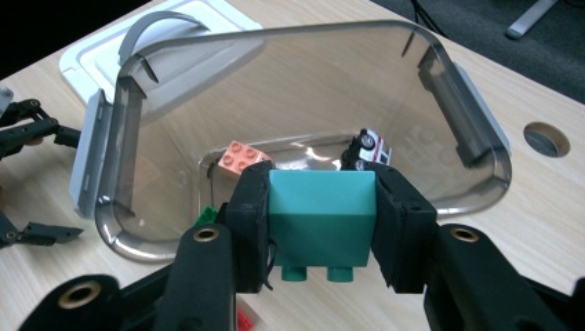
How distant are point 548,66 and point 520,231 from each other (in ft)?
4.77

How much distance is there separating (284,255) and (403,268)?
36 millimetres

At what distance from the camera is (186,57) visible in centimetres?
22.9

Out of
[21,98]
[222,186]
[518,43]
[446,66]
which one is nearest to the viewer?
[446,66]

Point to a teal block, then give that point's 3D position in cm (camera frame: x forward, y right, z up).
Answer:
(320,214), at (8.8, 0.8, -1.4)

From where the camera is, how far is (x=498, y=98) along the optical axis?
37.5 centimetres

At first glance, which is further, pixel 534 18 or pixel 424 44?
pixel 534 18

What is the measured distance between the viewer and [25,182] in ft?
1.00

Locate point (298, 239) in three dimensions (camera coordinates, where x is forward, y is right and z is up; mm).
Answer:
(92, 2, -23)

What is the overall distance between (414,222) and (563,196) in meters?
0.35

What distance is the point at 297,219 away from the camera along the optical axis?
89 mm

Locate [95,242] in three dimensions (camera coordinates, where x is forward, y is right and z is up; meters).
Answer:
(0.277, -0.183, -0.072)

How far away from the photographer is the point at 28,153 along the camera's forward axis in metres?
0.32

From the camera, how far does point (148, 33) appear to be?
15.86 inches

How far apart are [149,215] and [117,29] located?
0.34 metres

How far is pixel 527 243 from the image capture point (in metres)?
0.28

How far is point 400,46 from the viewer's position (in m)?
0.24

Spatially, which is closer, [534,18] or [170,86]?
[170,86]

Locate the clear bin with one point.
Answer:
(483, 130)
